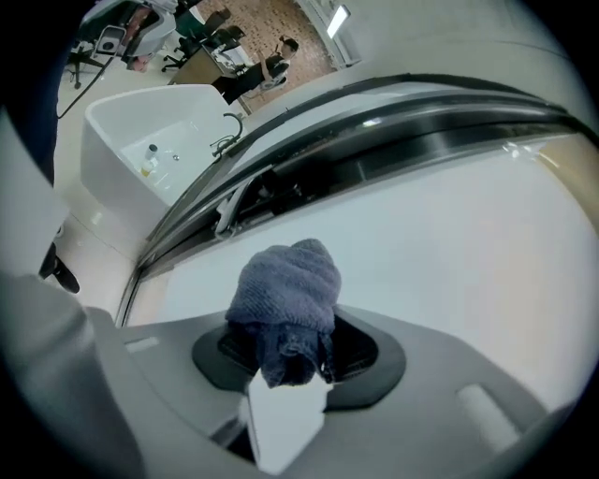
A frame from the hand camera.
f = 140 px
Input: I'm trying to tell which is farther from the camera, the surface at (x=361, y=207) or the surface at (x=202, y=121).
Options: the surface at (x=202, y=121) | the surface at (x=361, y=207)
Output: the surface at (x=202, y=121)
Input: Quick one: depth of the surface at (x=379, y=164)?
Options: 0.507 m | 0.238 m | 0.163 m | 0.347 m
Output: 0.163 m
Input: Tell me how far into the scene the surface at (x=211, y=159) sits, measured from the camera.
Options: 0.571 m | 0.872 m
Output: 0.872 m
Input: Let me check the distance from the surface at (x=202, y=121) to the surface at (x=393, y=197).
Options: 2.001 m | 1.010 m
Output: 2.001 m
